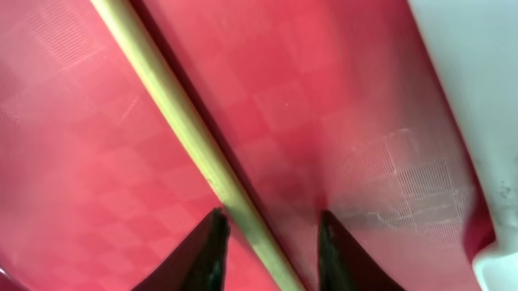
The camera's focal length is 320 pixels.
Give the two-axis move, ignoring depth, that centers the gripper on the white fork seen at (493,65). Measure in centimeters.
4.5 centimetres right and 5.3 centimetres up.

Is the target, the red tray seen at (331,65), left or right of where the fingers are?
Right.

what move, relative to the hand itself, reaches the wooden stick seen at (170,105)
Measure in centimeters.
2.3 centimetres left, 4.1 centimetres up and 0.2 centimetres back.

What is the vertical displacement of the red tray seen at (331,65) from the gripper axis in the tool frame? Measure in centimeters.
5.0 centimetres up.

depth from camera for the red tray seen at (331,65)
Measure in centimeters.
Roughly 7.3 centimetres.

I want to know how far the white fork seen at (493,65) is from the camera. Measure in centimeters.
Roughly 6.3 centimetres.

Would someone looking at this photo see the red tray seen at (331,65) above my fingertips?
Yes.

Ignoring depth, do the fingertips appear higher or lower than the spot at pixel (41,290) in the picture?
Higher.

